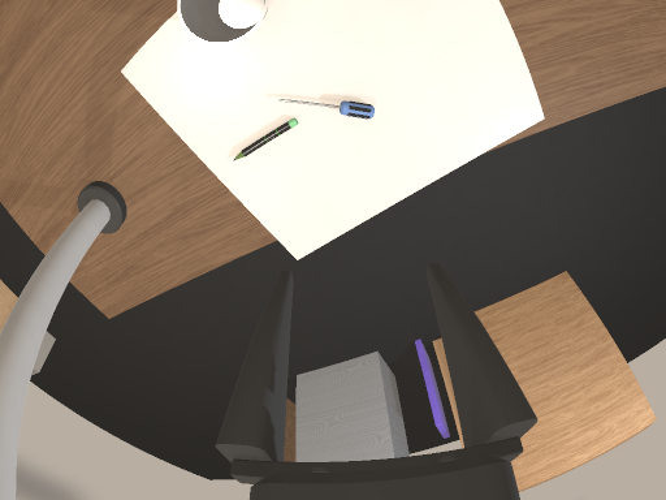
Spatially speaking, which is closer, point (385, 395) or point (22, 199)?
point (22, 199)

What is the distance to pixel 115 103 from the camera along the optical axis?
0.361 meters

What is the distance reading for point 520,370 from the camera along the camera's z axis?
159.9cm

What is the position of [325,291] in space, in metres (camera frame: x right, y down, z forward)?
(-0.040, 0.226, 1.839)

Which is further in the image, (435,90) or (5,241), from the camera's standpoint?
(5,241)

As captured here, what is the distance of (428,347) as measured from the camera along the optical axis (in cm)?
224.3

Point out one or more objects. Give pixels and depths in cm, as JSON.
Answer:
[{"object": "cup", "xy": [221, 18], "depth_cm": 31.2}, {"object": "pen", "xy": [267, 138], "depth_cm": 40.7}, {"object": "screwdriver", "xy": [345, 108], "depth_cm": 38.0}]

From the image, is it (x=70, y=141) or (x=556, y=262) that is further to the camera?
(x=556, y=262)

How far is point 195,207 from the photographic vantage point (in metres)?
0.473

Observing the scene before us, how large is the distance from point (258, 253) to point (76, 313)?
157.2cm

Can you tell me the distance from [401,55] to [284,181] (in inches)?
9.11

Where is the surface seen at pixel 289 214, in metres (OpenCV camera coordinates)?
(-0.064, -0.053, 0.490)

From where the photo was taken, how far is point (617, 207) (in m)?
1.575

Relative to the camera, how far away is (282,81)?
1.219 feet

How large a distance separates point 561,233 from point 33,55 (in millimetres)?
2287

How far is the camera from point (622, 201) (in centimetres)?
154.6

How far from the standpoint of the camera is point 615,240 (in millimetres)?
1741

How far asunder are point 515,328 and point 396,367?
0.958 m
